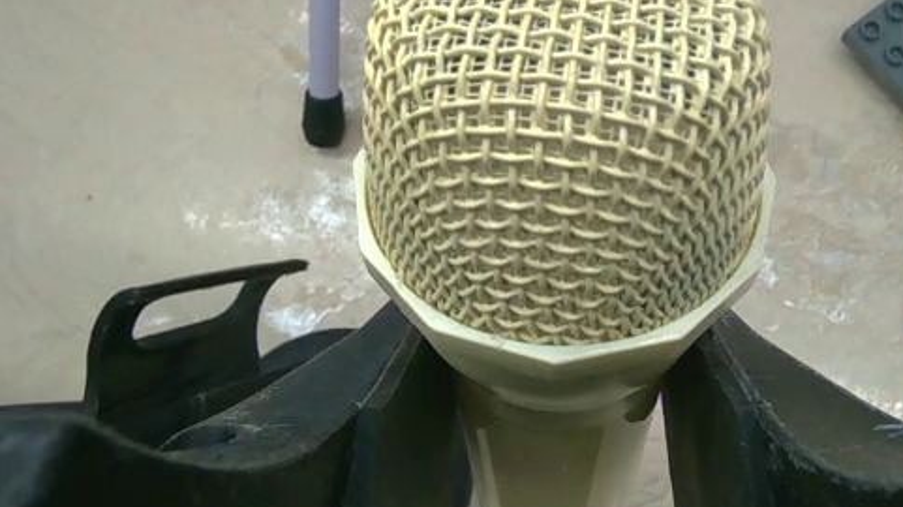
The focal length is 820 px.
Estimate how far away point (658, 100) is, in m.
0.07
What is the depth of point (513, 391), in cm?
9.5
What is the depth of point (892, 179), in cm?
36.7
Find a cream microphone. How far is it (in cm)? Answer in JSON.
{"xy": [567, 183], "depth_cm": 7.3}
